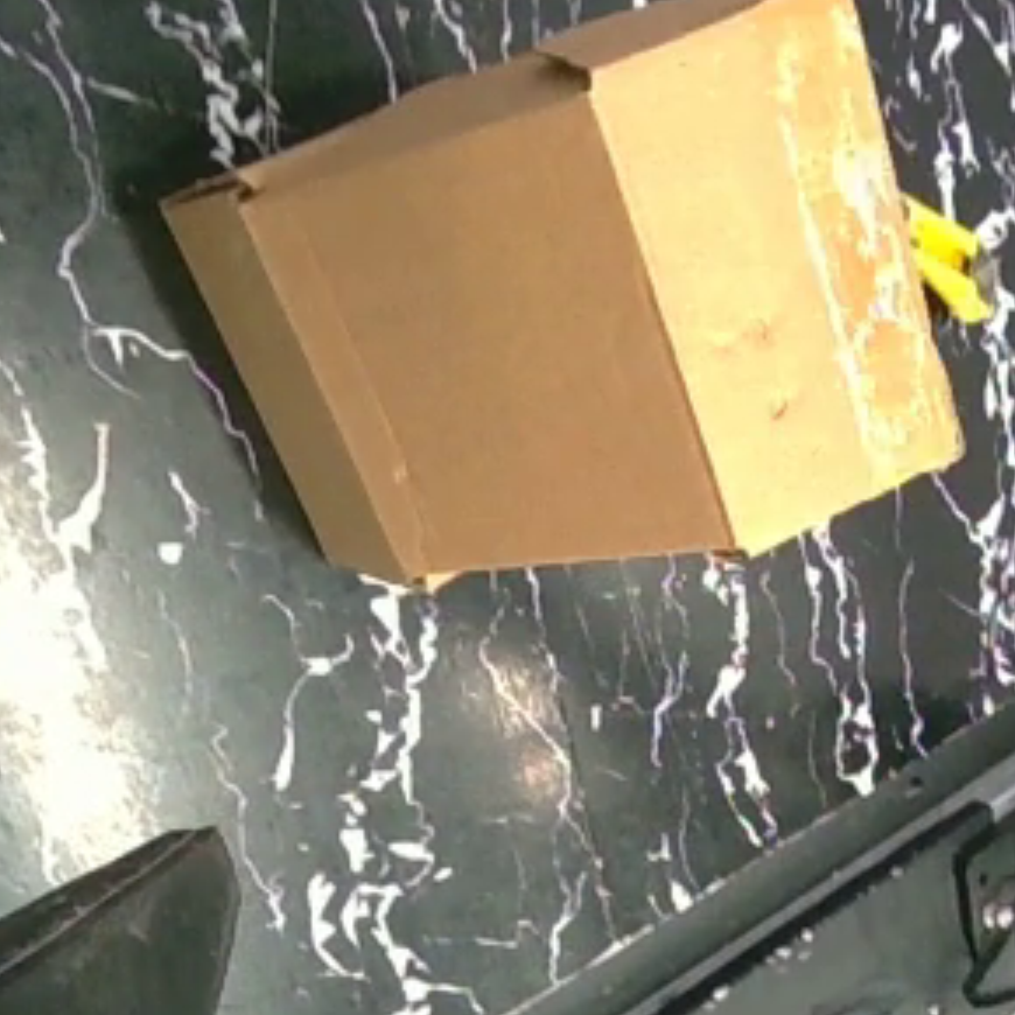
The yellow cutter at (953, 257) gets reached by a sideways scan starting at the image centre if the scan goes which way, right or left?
right
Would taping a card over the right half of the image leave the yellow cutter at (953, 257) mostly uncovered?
no
